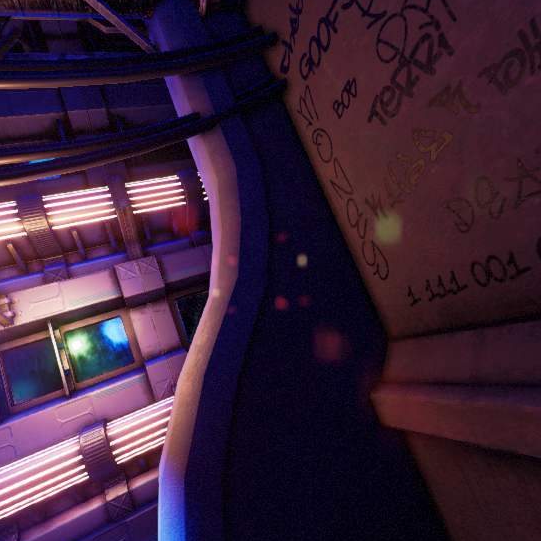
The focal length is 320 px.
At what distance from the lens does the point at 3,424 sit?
5.37 metres

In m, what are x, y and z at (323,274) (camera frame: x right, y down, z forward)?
(0.79, 0.07, 4.90)

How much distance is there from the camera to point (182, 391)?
3691mm

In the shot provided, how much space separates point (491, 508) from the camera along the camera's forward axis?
361 centimetres

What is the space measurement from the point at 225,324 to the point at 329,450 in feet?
6.99

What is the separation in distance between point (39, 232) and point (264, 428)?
18.8 feet

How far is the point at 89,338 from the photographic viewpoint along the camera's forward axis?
684 centimetres

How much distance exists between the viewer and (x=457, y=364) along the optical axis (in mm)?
3677

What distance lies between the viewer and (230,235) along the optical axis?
4424 millimetres

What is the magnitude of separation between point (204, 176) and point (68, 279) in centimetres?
374

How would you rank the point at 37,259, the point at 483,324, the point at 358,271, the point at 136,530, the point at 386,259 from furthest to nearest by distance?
the point at 37,259, the point at 136,530, the point at 358,271, the point at 386,259, the point at 483,324

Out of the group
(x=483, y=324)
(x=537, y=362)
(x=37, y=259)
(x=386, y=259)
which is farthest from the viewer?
(x=37, y=259)

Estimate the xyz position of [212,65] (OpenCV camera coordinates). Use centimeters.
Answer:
(-88, -306, 483)

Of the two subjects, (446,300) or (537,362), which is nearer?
(537,362)

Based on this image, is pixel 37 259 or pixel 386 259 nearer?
pixel 386 259

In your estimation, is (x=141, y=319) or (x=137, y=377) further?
(x=141, y=319)

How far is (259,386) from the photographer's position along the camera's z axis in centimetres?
405

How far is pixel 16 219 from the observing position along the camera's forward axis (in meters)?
5.93

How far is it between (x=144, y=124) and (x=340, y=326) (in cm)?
764

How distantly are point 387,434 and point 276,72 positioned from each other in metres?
6.02

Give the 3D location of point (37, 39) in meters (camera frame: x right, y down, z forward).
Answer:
(-6.21, -6.13, 8.33)

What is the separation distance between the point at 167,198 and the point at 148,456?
554 centimetres

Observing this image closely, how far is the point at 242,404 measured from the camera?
154 inches
